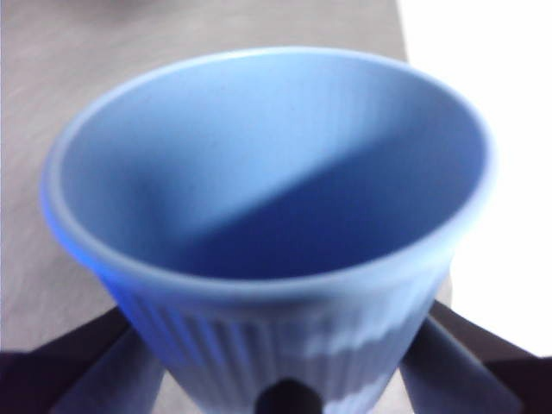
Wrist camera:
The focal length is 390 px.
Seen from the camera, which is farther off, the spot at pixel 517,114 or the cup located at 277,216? spot at pixel 517,114
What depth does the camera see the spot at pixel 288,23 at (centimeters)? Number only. 39.2
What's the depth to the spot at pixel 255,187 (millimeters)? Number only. 121
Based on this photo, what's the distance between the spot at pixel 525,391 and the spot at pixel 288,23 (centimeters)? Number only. 39.7
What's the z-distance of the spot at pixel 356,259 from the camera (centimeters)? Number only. 12.2
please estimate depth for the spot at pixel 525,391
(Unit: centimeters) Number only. 5.5
